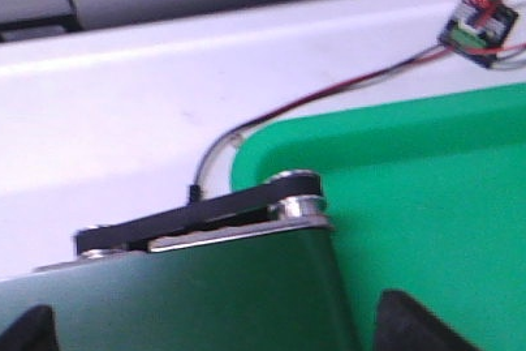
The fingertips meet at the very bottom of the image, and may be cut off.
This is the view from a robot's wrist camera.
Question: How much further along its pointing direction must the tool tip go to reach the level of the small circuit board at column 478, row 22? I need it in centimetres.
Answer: 30.3 cm

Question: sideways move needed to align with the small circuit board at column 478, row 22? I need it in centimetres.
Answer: 16.4 cm right

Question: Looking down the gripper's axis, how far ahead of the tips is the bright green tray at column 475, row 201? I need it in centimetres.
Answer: 22.1 cm

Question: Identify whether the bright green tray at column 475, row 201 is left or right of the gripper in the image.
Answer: Right

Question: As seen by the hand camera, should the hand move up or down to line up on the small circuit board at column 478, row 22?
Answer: Up

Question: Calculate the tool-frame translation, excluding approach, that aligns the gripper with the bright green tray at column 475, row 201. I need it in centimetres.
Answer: 14.3 cm right / 6.7 cm down

